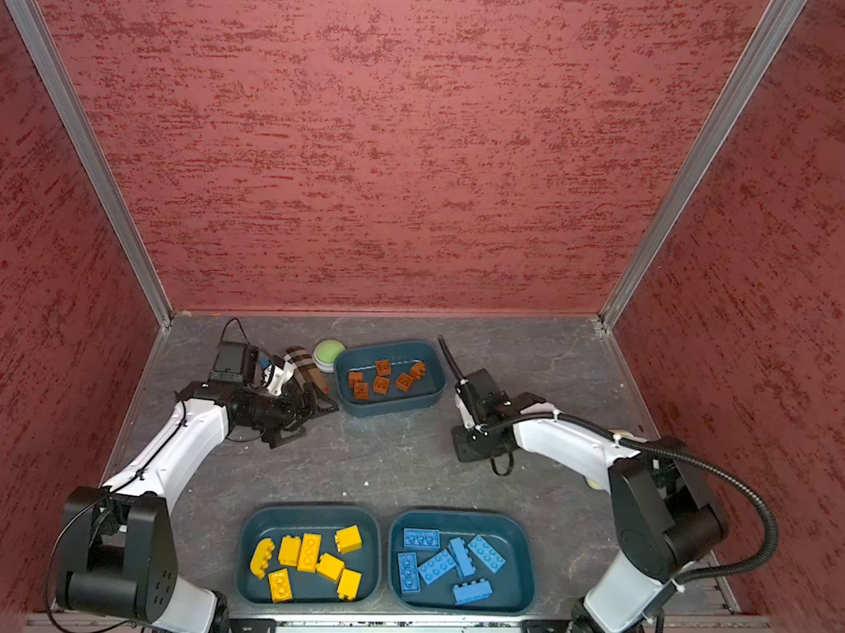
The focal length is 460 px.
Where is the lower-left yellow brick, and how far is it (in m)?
(290, 549), 0.825 m
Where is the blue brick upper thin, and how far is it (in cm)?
(424, 537), 84.9 cm
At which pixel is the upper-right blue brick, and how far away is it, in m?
(462, 561), 0.816 m
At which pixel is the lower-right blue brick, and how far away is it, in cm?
(480, 545), 85.2 cm
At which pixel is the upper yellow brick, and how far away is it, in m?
(279, 581), 0.805 m
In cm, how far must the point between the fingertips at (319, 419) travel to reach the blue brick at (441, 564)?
33.5
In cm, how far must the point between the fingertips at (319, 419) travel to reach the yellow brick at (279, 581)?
28.7
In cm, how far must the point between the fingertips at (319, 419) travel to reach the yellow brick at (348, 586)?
28.9
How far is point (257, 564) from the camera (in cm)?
80.5
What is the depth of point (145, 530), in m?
0.437
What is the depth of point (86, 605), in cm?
44.1
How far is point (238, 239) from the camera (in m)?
1.097
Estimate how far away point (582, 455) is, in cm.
56.7
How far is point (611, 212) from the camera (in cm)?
105.3
